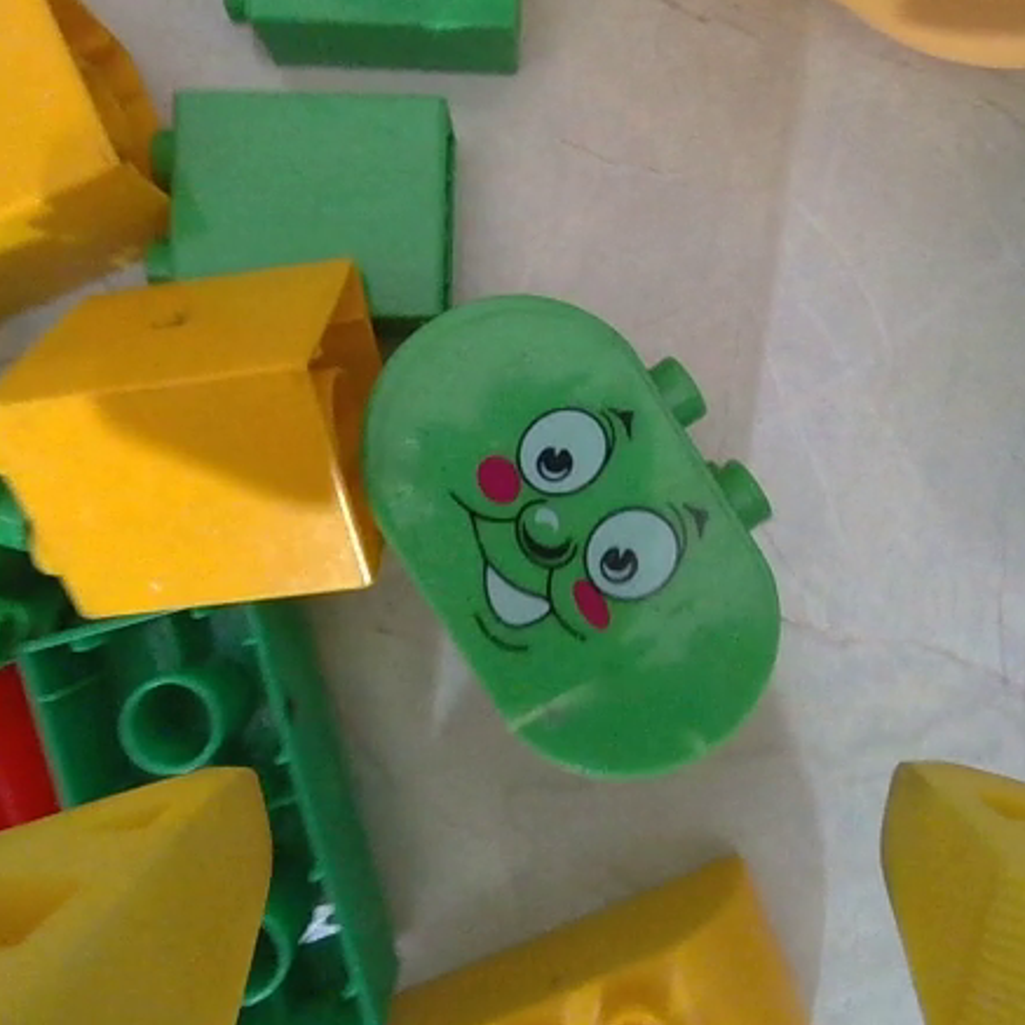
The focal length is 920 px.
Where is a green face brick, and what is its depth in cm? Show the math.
Pixel: (575, 538)
Edge pixels: (445, 314), (721, 739)
Size in the image = √((721 − 445)² + (739 − 314)²) = 507 px
True size ≈ 6.2 cm
Distance from the camera = focal length × true size / size in the image = 920 × 6.2 / 507 = 11.3 cm
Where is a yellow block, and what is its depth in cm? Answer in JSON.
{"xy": [184, 442], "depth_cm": 10.2}
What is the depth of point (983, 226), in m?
0.146
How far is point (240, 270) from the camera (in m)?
0.127
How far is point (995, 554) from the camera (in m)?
0.146
